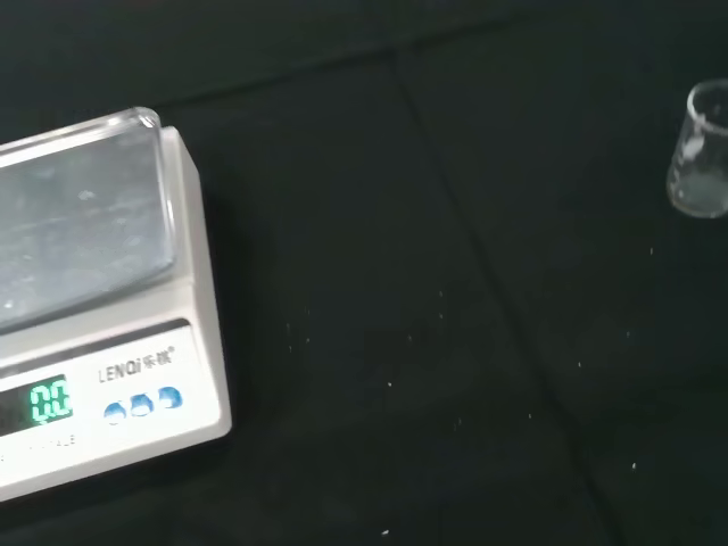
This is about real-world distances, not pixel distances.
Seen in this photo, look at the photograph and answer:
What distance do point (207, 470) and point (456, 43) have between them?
431mm

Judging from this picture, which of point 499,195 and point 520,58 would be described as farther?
point 520,58

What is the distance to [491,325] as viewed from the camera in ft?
1.465

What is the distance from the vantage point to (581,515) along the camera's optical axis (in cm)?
36.9

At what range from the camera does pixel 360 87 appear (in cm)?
61.2

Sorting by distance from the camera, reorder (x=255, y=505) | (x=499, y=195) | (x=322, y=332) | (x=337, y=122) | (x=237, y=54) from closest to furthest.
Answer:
(x=255, y=505), (x=322, y=332), (x=499, y=195), (x=337, y=122), (x=237, y=54)

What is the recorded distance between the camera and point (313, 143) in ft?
1.884

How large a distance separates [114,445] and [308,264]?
0.575 feet

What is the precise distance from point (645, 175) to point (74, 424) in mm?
417

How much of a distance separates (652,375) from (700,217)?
133 mm

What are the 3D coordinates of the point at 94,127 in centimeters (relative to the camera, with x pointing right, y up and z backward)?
(-19.5, 10.5, -50.1)

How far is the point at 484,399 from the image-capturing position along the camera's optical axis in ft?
1.364

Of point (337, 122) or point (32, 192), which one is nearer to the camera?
point (32, 192)

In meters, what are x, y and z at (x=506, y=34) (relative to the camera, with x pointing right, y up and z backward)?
(0.126, 0.217, -0.632)

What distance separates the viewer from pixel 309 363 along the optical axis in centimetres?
44.6

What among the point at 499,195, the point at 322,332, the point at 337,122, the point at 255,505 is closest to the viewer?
the point at 255,505

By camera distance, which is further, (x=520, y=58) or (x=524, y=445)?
(x=520, y=58)

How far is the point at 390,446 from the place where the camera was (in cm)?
40.5

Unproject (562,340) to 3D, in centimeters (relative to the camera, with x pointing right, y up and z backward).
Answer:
(12.1, -4.2, -43.4)

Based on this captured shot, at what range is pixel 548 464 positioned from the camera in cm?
38.8

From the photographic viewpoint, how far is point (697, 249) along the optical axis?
1.520 feet

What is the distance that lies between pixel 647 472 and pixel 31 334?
0.362 m

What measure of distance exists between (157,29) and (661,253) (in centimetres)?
52.8
